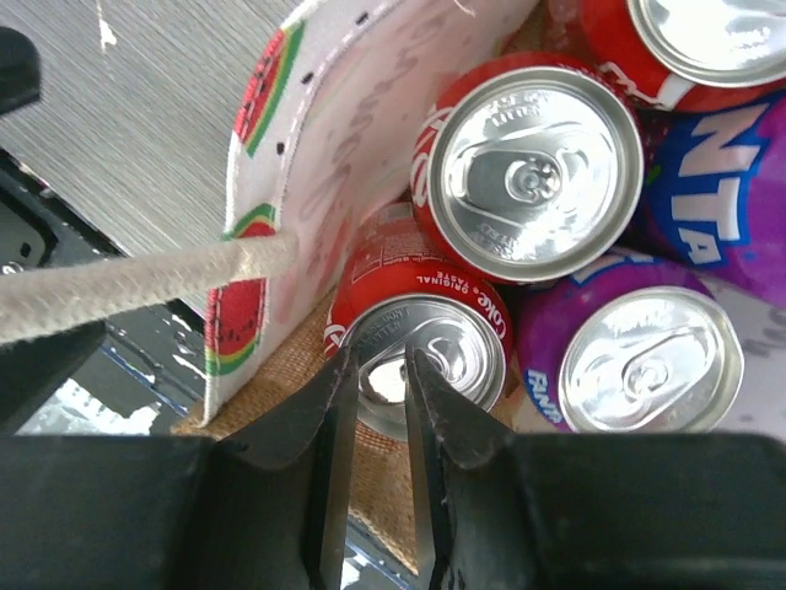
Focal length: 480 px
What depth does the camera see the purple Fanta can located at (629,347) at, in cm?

13.6

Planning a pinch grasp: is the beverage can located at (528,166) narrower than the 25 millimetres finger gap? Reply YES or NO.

NO.

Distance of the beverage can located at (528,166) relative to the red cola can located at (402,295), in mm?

49

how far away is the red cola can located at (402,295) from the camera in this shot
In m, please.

0.139

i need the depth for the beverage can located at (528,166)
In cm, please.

12.2

